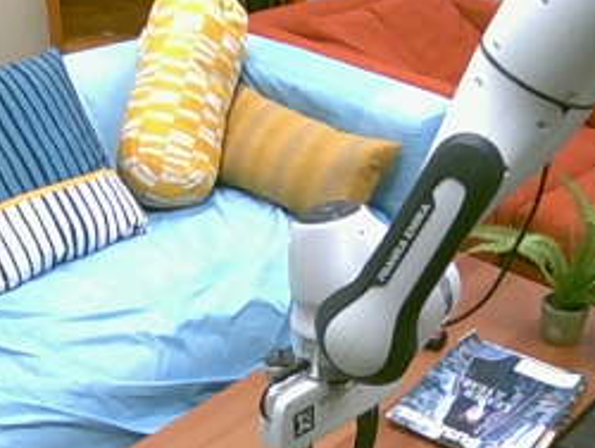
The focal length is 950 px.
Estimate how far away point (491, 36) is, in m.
0.76
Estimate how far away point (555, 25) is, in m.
0.71
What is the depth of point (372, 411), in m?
1.10
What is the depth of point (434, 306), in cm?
89.0
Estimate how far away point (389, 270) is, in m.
0.82
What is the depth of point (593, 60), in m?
0.72
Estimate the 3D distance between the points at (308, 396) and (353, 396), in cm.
7.6
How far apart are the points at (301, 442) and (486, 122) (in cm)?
40.6
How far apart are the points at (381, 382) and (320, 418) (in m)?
0.17
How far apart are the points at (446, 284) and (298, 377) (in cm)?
19.0
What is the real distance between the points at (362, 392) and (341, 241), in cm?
20.7
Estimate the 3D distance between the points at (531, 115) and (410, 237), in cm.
13.6
